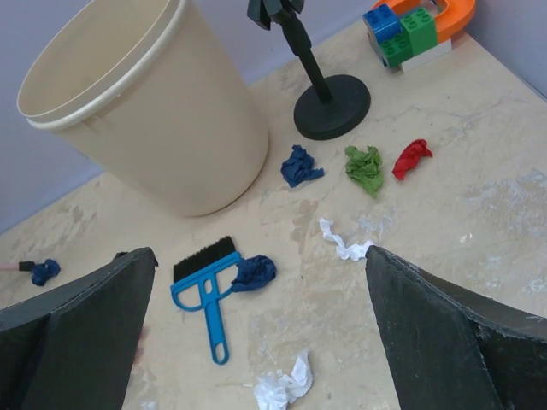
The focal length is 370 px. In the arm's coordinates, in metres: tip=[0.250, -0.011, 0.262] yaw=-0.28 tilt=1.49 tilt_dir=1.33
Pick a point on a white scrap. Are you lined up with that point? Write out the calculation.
White scrap: pixel (282, 383)
Where the gripper would land if it went straight down: (395, 394)
Gap right in the picture ≈ -0.103 m
Gap up in the picture ≈ 0.019 m
Picture right, in the arm's axes = (cos(yaw), sin(yaw)) = (cos(-0.28), sin(-0.28)) = (0.961, -0.276)
Picture up, in the arm's axes = (-sin(yaw), cos(yaw)) = (0.276, 0.961)
Move = gap right * picture right + gap up * picture up = -0.103 * (0.961, -0.276) + 0.019 * (0.276, 0.961) = (-0.094, 0.047) m
Goal = tip + move = (0.250, -0.011) + (-0.094, 0.047) = (0.156, 0.036) m
Length of the move = sqrt((-0.094)^2 + 0.047^2) = 0.105 m
Lined up (within 0.02 m)? 0.105 >= 0.02, so no
